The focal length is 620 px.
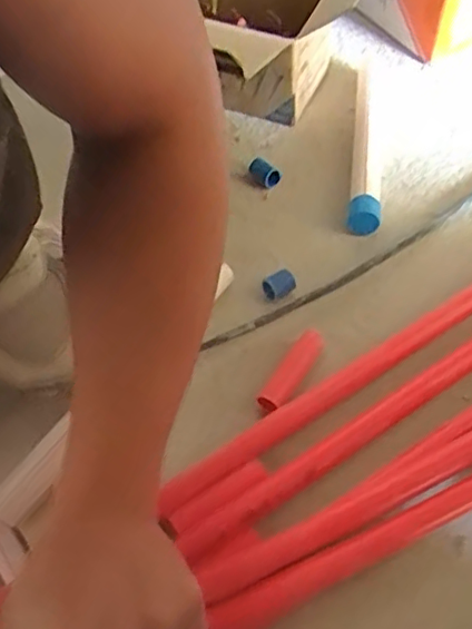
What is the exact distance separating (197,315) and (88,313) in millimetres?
61

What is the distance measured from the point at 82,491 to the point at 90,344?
82mm

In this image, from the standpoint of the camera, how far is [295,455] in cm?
41.3

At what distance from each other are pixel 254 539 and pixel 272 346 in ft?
0.556

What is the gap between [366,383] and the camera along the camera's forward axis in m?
0.468

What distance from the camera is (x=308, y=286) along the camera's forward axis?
522mm

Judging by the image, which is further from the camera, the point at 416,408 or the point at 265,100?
the point at 265,100

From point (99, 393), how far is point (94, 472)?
1.75 inches

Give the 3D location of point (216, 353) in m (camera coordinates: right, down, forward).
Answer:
(-0.016, 0.033, 0.500)

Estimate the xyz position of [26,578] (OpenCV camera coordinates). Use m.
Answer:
(-0.107, 0.134, 0.302)

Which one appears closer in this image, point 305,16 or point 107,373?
point 107,373

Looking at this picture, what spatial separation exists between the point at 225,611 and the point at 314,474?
109 millimetres

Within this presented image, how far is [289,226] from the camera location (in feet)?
1.881

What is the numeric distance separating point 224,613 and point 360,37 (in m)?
0.633

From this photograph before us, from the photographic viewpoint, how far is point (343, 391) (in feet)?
1.494

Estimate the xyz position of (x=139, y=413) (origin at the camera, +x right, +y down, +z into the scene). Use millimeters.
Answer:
(-54, 57, 349)

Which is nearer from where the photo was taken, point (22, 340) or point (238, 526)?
point (238, 526)

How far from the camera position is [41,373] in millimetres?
454

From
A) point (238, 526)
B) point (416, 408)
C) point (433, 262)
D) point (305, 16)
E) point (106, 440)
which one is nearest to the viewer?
point (106, 440)

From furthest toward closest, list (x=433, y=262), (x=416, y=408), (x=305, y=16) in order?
(x=305, y=16)
(x=433, y=262)
(x=416, y=408)

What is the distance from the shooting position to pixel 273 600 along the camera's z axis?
0.352 meters

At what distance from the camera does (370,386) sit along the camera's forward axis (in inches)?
18.40

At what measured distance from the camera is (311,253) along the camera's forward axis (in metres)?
0.549
